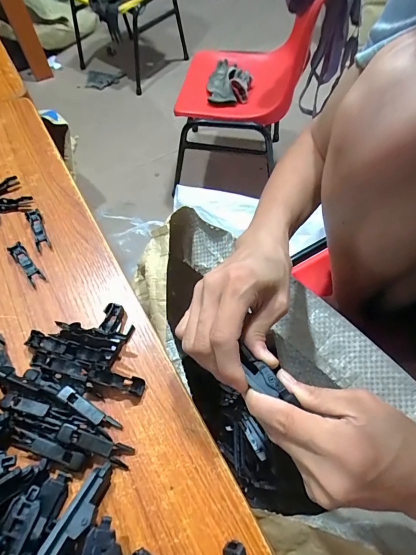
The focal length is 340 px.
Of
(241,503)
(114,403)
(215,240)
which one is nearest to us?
(241,503)

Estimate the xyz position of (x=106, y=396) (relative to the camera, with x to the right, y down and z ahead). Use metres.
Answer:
(-0.081, 0.095, 0.269)

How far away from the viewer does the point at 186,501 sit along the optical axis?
0.233 metres

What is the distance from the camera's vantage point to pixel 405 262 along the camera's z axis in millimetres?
290

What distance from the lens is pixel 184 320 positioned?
0.246 m

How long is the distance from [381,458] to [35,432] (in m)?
0.231

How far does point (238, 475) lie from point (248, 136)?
1315mm

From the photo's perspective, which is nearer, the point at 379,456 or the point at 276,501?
the point at 379,456

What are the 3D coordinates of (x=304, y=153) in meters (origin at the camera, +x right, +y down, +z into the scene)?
(0.105, -0.135, 0.364)

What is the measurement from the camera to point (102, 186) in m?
1.188

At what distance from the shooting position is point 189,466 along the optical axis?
24.3 cm

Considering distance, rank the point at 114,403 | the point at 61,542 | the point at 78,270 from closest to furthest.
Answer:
the point at 61,542, the point at 114,403, the point at 78,270

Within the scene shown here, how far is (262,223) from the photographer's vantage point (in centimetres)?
29.3

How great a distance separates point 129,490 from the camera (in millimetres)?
237

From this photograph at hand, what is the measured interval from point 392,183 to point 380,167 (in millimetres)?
16

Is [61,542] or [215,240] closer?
[61,542]

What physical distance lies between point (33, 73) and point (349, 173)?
6.210 ft

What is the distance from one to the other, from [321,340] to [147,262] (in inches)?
7.72

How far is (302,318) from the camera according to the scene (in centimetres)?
33.1

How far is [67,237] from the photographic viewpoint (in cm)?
34.9

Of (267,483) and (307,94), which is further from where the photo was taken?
(307,94)

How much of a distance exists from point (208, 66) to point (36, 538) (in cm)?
120.4

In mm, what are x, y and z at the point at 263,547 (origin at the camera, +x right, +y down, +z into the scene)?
(36, 177, 220)
